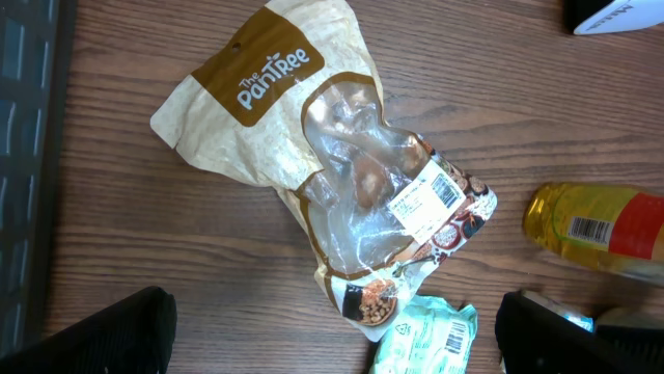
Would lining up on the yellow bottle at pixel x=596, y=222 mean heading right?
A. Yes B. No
A
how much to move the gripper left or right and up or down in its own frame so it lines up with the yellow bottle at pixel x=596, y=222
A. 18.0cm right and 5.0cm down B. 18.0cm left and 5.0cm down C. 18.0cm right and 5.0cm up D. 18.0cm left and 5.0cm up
A
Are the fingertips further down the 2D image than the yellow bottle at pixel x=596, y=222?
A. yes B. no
A
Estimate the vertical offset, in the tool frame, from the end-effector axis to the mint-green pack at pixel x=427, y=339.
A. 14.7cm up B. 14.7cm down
B
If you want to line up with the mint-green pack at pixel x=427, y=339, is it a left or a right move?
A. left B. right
B
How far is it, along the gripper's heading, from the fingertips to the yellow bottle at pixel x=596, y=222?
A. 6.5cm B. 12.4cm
B
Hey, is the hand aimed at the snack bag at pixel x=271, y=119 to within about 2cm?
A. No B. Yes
A
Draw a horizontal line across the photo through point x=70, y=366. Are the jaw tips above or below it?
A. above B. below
A
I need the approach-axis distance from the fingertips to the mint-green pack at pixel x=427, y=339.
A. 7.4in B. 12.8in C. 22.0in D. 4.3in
D
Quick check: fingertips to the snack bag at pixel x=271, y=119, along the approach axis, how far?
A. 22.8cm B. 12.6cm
B
